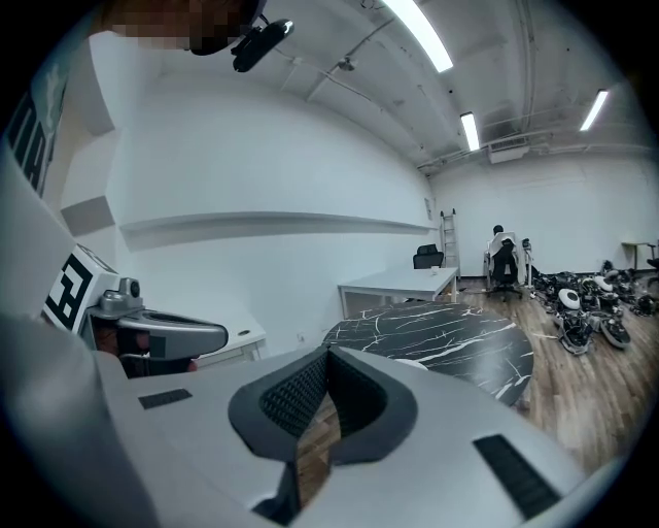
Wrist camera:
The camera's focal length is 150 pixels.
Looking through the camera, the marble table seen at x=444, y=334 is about 1.6 ft away.
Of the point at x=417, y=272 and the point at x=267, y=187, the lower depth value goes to the point at x=267, y=187.
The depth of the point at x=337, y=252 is 5.6 ft.
